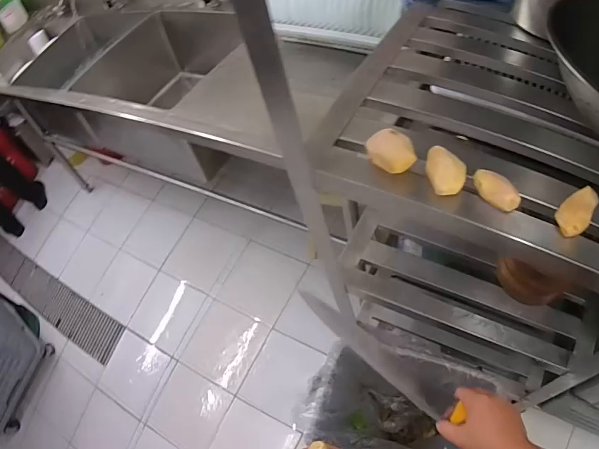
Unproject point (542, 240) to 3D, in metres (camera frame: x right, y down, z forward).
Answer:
(0.249, 0.010, 0.399)

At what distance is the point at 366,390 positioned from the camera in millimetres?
1043

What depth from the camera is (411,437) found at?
107.0cm

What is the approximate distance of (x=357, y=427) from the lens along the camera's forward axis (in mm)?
902

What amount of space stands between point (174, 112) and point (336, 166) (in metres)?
0.68

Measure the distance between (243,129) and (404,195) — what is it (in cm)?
59.4

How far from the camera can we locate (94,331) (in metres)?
1.60

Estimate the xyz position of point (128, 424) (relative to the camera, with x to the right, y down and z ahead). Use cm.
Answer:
(-66.0, 68.9, 138.7)

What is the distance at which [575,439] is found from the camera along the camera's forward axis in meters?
1.00

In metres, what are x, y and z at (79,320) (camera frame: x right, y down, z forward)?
(-0.945, 0.353, 1.632)

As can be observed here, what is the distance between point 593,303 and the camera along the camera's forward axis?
2.031 feet

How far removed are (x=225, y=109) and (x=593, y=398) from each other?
3.558 ft

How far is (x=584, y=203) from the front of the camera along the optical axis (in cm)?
37.7

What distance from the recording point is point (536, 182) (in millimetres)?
530

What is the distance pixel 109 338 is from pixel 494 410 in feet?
5.00

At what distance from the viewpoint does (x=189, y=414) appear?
1391mm
